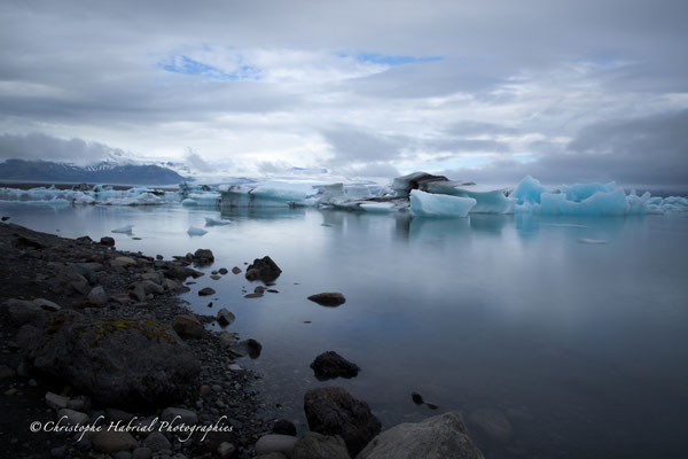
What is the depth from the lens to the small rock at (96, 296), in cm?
410.0
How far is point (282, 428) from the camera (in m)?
2.400
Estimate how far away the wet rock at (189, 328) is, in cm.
359.0
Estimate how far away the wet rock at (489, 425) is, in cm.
263.0
